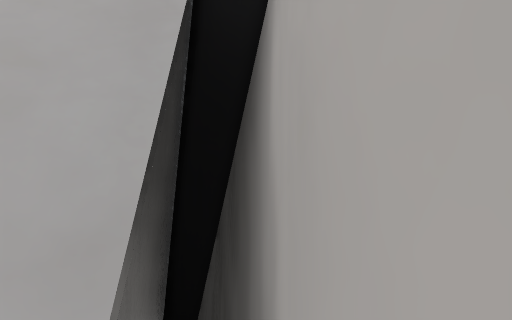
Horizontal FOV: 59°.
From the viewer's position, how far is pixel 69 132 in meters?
0.61

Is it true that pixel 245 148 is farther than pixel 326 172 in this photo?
Yes

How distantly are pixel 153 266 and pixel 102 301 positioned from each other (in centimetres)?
57.4

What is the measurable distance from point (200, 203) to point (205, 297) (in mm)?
524

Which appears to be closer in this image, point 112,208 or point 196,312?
point 112,208

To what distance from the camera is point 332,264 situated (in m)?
0.35

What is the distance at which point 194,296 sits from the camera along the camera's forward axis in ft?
7.12

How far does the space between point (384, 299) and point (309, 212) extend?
19.0cm

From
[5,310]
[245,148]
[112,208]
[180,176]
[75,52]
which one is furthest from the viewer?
[180,176]

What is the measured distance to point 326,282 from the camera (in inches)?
14.28

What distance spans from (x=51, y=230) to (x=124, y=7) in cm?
50.4

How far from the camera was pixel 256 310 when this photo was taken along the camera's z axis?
2.173 feet

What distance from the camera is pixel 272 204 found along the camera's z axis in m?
0.65

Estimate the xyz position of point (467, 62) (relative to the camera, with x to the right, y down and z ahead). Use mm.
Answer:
(97, -45, 206)

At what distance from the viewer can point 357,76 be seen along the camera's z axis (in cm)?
35.6

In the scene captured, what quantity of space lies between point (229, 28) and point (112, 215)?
0.72 m

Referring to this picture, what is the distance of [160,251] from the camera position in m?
1.24

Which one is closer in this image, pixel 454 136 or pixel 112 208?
pixel 454 136

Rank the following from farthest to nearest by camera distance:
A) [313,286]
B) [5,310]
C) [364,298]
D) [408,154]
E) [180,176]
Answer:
[180,176] → [5,310] → [313,286] → [364,298] → [408,154]

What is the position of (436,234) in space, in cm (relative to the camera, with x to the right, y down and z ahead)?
(8.5, 3.5, 21.2)

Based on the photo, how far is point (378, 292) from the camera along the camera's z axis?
26.6 centimetres

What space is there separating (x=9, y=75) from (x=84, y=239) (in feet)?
1.04

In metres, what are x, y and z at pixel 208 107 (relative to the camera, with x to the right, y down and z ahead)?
(-0.139, -0.153, 1.320)
